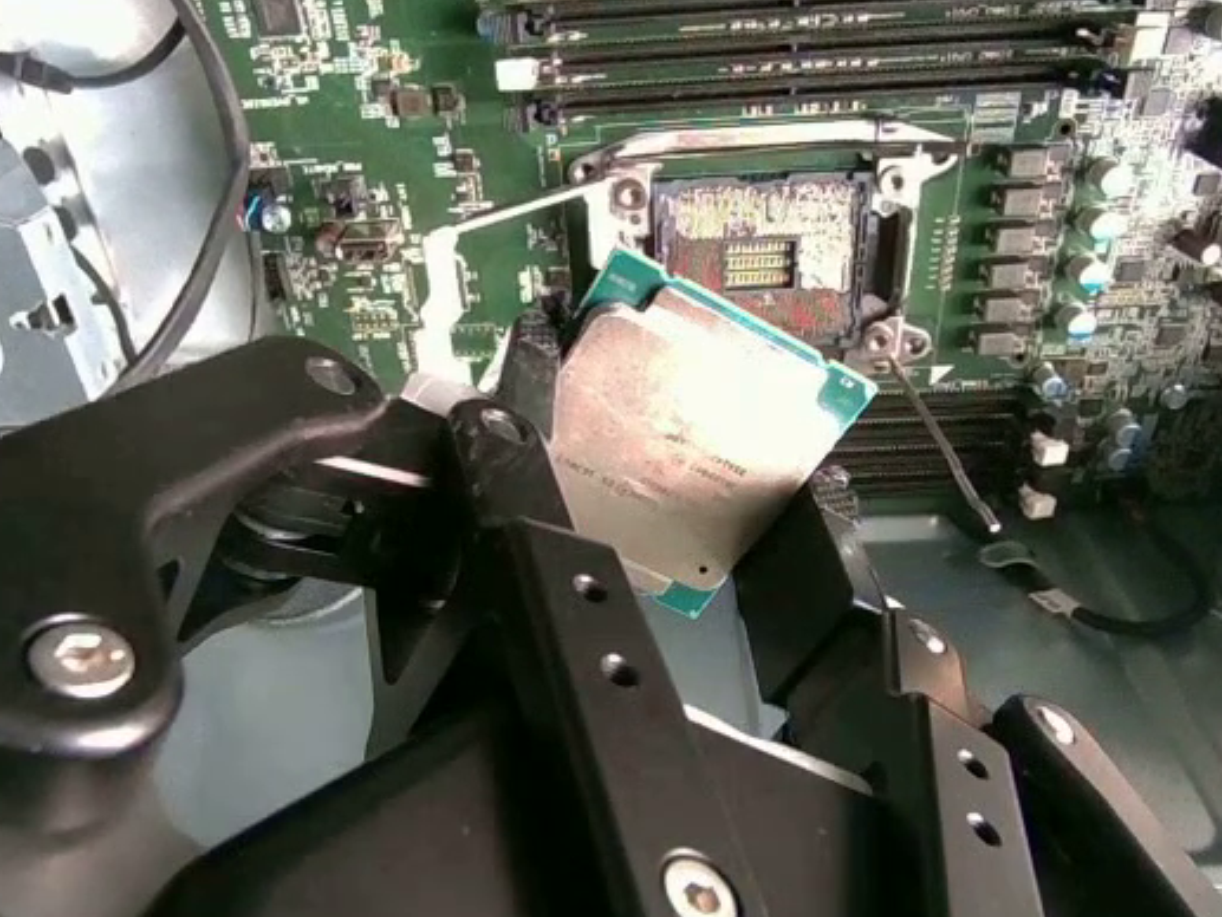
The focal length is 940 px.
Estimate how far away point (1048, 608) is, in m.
0.280
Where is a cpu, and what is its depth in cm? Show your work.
Pixel: (679, 436)
Edge pixels: (561, 364), (784, 503)
Size in the image = √((784 − 561)² + (503 − 364)²) = 263 px
Actual size ≈ 4.1 cm
Depth = focal length × actual size ÷ size in the image = 940 × 4.1 ÷ 263 = 14.7 cm
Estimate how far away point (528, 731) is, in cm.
7.7
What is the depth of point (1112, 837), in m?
0.094
